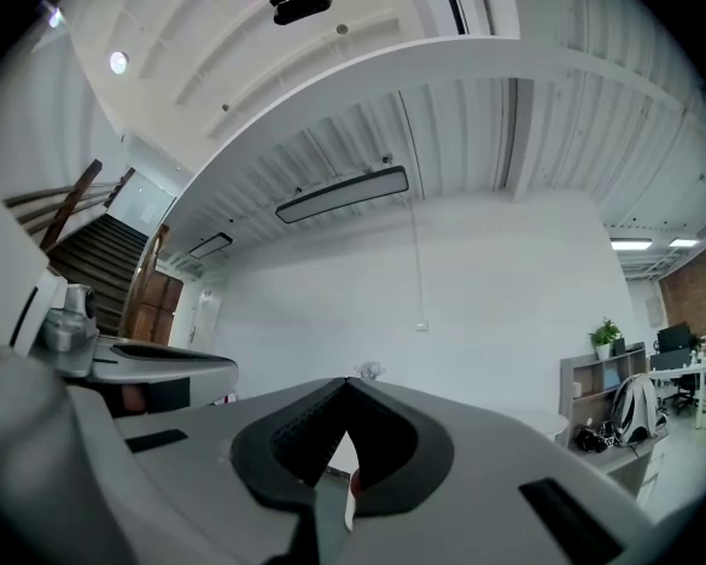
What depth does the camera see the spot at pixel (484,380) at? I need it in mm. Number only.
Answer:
1023
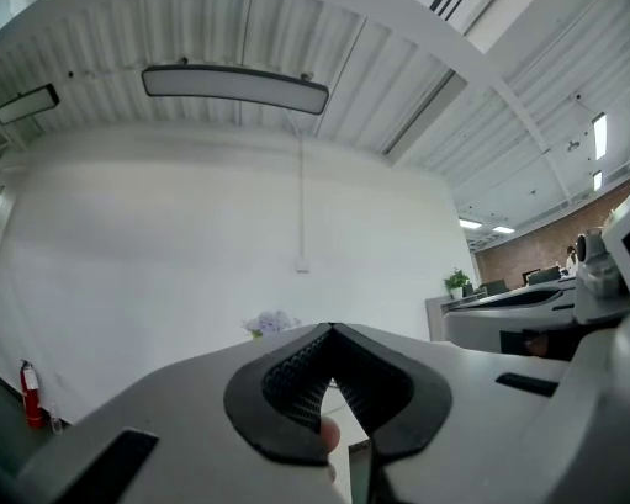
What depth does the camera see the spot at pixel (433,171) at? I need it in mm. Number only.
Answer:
2138
